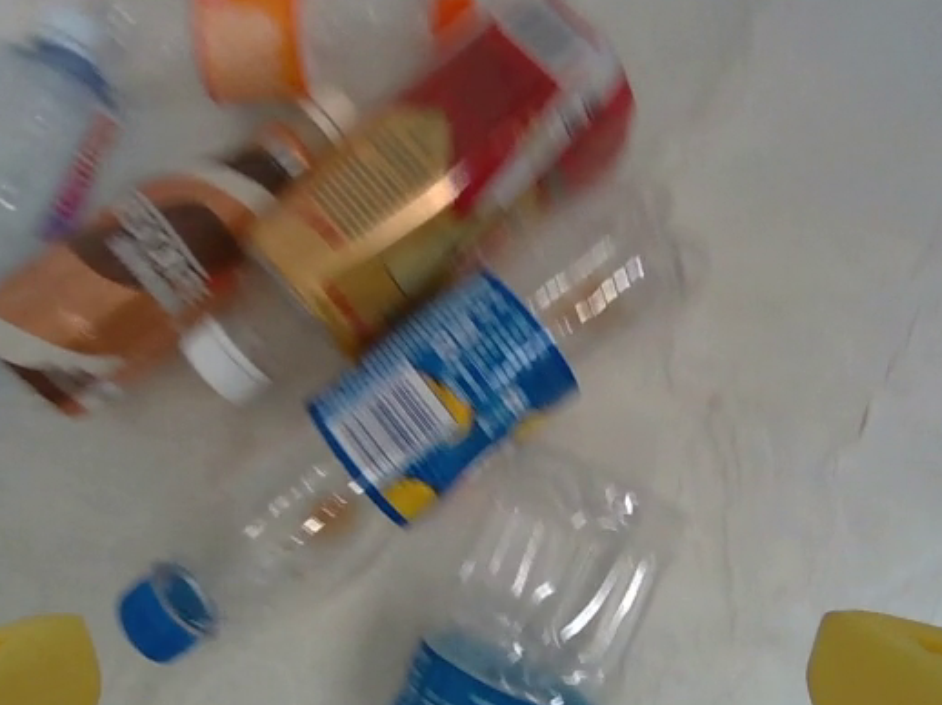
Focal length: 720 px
(1) To crop the brown-labelled bottle at pixel (102, 306) out of this picture while leaving the close bottle at pixel (486, 357) in, which edge, right or left, should the crop come from?
Solution: left
(2) To pan the camera from the close bottle at pixel (486, 357) toward the brown-labelled bottle at pixel (102, 306), which way should it turn, right or left?
Solution: left
